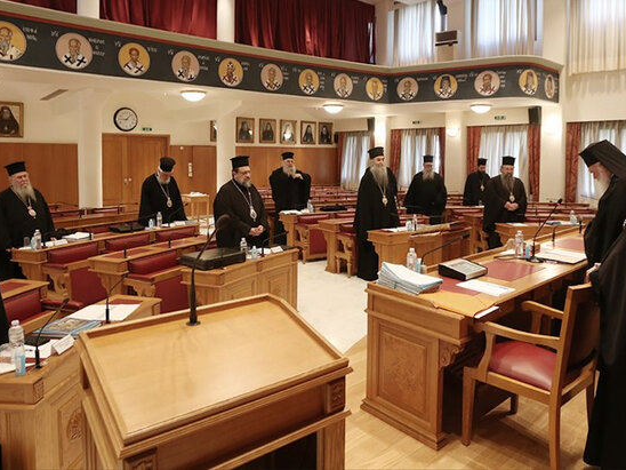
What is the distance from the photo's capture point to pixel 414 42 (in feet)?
52.9

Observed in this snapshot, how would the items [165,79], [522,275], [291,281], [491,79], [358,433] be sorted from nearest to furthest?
[358,433] → [522,275] → [291,281] → [165,79] → [491,79]

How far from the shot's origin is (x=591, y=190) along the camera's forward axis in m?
12.8

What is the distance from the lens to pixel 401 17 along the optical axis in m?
16.4

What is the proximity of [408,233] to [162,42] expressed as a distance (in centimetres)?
510

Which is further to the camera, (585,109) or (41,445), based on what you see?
(585,109)

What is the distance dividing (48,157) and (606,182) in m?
12.1

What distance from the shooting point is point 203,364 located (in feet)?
5.61

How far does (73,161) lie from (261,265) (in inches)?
383

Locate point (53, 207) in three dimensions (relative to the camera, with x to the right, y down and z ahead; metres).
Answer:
(-5.92, -0.62, 11.78)

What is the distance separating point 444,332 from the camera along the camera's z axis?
3.16 metres

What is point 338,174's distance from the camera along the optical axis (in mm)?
19319

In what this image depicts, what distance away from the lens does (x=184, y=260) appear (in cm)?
462

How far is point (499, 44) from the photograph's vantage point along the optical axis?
14.2m

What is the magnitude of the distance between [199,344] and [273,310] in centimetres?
44

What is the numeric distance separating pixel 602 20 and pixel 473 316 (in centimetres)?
1198

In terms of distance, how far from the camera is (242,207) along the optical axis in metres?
6.45

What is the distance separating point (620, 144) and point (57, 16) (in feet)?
38.9

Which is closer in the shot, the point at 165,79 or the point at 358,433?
the point at 358,433

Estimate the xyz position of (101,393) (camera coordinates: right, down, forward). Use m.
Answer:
(-0.61, 0.46, 1.49)

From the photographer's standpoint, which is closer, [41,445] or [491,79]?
[41,445]

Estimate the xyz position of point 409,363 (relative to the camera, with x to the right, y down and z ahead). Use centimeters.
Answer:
(63, 83, 343)

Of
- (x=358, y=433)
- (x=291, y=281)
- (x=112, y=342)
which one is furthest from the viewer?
(x=291, y=281)
